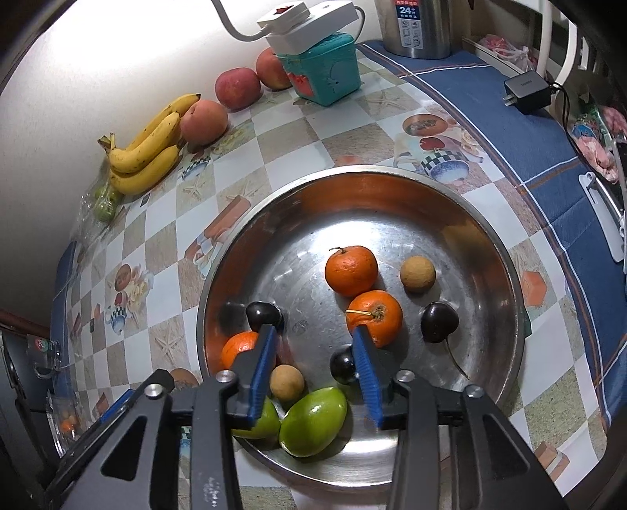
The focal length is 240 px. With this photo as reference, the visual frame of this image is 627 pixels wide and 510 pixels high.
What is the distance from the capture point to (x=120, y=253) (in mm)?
299

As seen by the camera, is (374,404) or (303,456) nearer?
(374,404)

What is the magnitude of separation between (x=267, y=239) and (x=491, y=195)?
0.207 meters

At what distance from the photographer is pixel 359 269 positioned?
0.152m

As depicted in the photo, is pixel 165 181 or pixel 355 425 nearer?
pixel 355 425

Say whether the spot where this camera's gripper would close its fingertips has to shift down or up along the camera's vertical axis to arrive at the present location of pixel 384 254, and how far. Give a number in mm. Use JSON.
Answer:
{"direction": "up", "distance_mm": 49}

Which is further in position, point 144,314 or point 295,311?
point 144,314

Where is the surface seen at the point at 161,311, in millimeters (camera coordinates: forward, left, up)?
(235, 175, -48)

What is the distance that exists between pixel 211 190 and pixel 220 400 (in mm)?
260

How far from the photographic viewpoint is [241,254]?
0.636ft

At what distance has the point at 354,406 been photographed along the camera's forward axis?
6.07 inches

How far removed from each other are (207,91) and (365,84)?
28.5cm

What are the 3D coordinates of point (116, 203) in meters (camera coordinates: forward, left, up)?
(0.351, 0.395, 0.134)

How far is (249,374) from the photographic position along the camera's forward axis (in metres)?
0.082

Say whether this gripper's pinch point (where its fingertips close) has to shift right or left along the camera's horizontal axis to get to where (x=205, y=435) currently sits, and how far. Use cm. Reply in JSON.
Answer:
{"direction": "left", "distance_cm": 3.1}

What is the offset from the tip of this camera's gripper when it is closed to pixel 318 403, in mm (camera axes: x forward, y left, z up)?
(8, -3, -49)

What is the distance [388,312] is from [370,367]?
2.49 inches

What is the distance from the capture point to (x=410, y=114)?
0.708 feet

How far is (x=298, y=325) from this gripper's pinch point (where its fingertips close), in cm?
5.8

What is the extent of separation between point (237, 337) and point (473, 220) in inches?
7.34

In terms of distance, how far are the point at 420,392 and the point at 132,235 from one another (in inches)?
15.92

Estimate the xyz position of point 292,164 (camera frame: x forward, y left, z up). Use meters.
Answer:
(0.235, 0.021, 0.111)

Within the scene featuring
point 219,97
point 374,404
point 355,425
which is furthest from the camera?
point 219,97

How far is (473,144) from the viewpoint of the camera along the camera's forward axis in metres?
0.183

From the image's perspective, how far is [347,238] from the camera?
0.637 ft

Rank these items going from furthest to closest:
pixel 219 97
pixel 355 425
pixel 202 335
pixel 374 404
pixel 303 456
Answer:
pixel 219 97 > pixel 202 335 > pixel 355 425 > pixel 303 456 > pixel 374 404

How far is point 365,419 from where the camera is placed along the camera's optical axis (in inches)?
5.84
